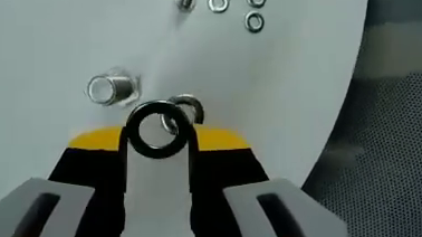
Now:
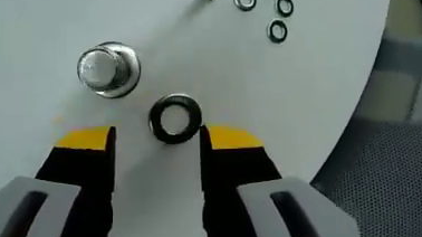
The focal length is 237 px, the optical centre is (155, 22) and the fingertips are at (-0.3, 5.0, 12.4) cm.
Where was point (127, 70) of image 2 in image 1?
[129, 87]
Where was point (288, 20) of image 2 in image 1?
[263, 10]
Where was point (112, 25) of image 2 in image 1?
[110, 50]
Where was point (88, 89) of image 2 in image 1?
[103, 107]
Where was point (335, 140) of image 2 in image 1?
[338, 109]
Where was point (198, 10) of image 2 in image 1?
[179, 22]
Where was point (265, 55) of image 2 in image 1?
[247, 47]
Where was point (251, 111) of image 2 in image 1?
[246, 98]
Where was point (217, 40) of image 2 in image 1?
[201, 44]
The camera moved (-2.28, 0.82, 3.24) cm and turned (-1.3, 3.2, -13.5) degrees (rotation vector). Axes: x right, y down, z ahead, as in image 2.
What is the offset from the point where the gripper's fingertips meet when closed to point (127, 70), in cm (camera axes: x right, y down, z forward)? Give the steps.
In image 1: (129, 87)
Lens distortion: small
Corrected for the turn = (129, 87) rotated by (1.3, -3.2, 13.5) degrees = (102, 72)
Parallax in x = 102 - 127 = -25 px
Pixels from centre = 102 - 155 = -53 px
Depth = (focal length * move right - pixels from centre * move ahead) / parallax = (237 * (-2.28) - (-53) * 3.24) / (-25) = (-540.36 - (-171.72)) / (-25) = -368.64 / (-25) = 14.7 cm
Right of the camera = (x - centre x) * depth / focal length = (127 - 155) * 14.7 / 237 = -1.7 cm
Down from the camera = (y - centre y) * depth / focal length = (70 - 22) * 14.7 / 237 = 3.0 cm
From the fingertips = (right, down, depth) - fingertips = (-1.7, 3.0, 14.7) - (-0.3, 5.0, 12.4) = (-1.4, -2.0, 2.3) cm
Between the fingers? no
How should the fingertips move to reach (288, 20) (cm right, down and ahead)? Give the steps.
In image 1: (263, 10)
Lens distortion: too large to triangulate
Depth by eye: about 17.8 cm
Right of the camera: about 11.2 cm
Down from the camera: about -0.2 cm
From the fingertips = (right, down, depth) - fingertips = (11.2, -0.2, 17.8) - (-0.3, 5.0, 12.4) = (11.5, -5.2, 5.4) cm
Between the fingers? no
